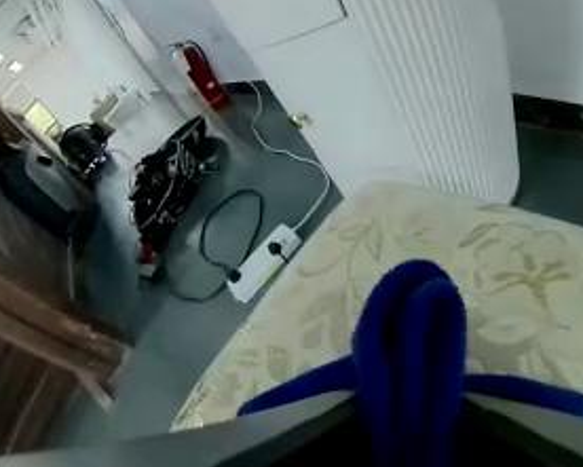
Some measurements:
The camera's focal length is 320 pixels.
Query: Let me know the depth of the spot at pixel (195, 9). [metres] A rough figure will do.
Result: 1.5 metres
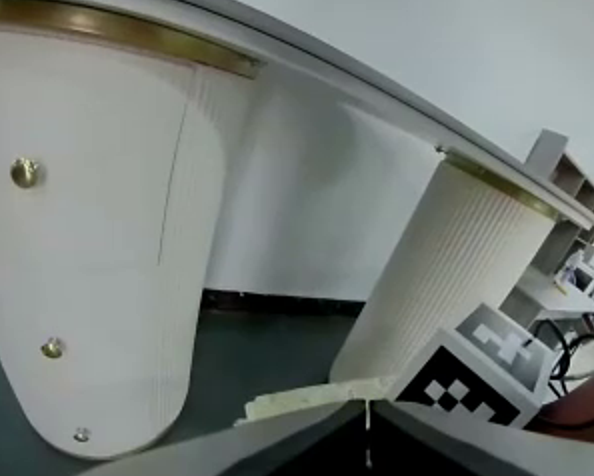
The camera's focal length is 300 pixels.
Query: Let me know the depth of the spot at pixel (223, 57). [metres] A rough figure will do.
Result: 0.3 metres
